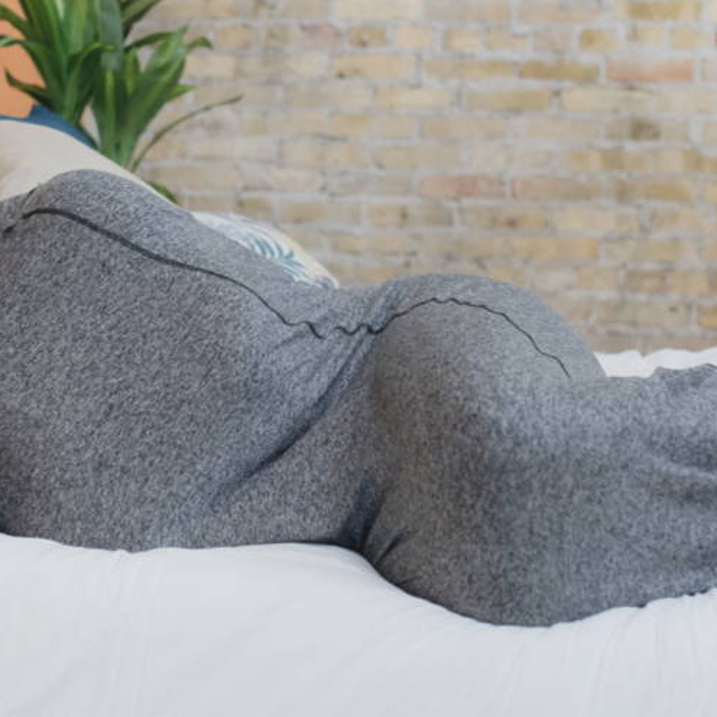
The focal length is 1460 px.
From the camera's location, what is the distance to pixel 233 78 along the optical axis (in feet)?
14.0

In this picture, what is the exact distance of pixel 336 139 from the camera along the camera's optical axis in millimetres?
4273

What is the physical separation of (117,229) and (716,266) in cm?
278

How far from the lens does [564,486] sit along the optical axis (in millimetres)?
1491

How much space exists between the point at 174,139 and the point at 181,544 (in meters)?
2.84

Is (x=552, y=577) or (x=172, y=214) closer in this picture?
(x=552, y=577)

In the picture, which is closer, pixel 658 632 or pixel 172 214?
pixel 658 632

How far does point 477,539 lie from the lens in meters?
1.50

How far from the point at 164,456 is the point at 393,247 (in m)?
2.69

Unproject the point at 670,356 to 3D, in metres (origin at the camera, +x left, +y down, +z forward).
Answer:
(-0.57, -0.01, 2.69)

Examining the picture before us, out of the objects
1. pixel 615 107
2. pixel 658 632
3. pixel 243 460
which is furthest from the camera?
pixel 615 107

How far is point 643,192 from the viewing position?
13.8 feet

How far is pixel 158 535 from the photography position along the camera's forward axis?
5.39 ft

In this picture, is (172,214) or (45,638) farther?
(172,214)

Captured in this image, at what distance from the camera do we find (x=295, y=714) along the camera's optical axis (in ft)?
4.69

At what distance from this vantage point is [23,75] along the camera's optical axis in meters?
3.97

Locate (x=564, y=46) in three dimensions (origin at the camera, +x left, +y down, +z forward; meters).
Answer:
(-0.59, -0.90, 4.16)

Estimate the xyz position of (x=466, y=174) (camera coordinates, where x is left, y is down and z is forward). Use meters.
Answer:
(-0.31, -0.54, 4.25)

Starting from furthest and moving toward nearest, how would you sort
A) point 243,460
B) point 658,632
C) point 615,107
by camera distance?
1. point 615,107
2. point 243,460
3. point 658,632

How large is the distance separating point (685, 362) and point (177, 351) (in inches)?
47.7

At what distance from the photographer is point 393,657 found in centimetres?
143

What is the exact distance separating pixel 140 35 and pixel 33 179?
2.01 meters

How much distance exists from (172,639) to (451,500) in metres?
0.32
